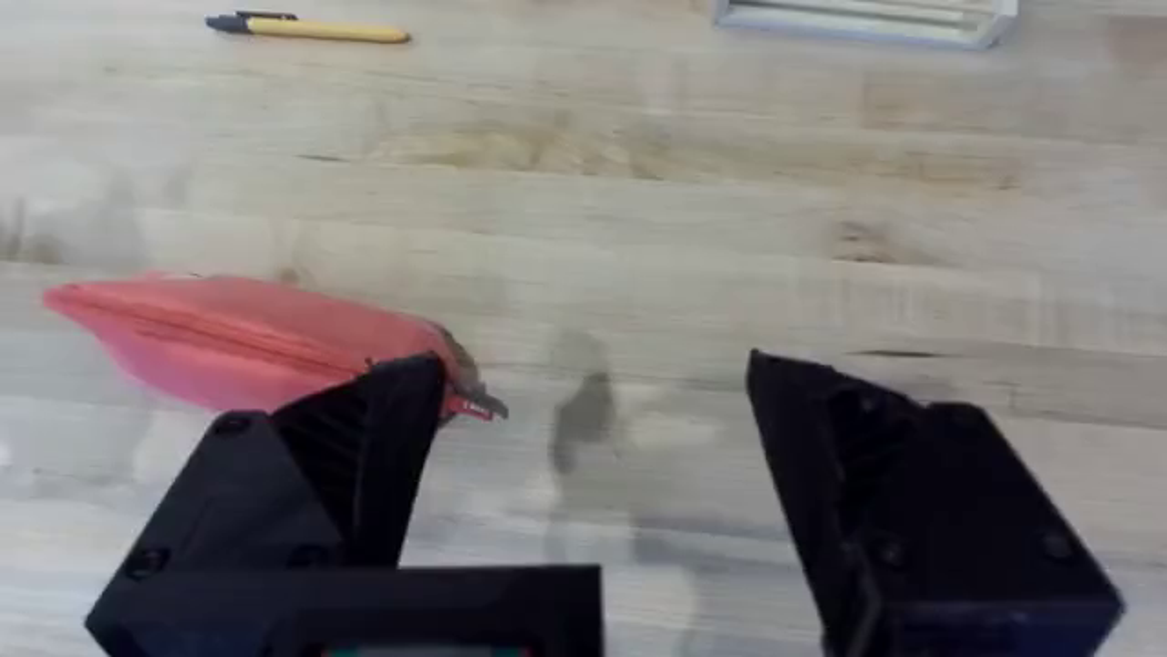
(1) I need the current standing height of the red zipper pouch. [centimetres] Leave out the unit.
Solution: 9.4
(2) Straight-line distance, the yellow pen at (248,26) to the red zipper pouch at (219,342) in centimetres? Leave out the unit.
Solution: 25.1
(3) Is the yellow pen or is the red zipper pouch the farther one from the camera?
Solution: yellow pen
